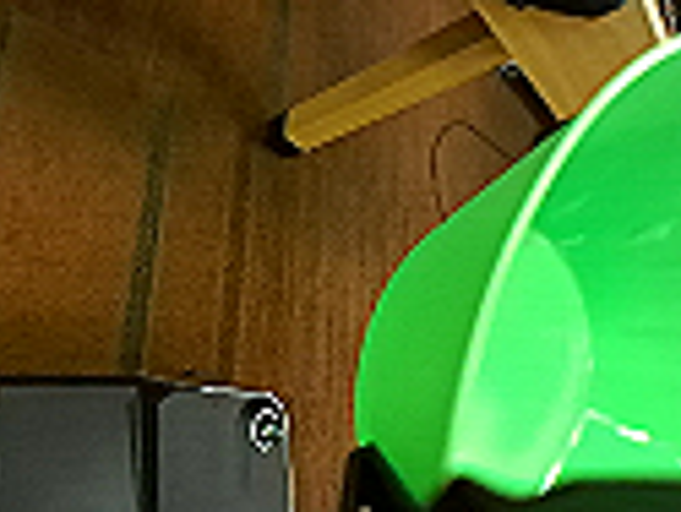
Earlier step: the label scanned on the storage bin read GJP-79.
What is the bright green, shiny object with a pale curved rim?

It is an open, rounded container, like a bowl or cup.

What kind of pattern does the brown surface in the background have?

Streaky wood grain with dark lines

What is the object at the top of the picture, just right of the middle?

A yellowish-tan bar with a dark tip

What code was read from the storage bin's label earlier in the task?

GJP-79

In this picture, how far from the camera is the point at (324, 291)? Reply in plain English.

About 132.7 centimeters from the camera.

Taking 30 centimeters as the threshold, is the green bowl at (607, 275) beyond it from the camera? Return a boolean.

False

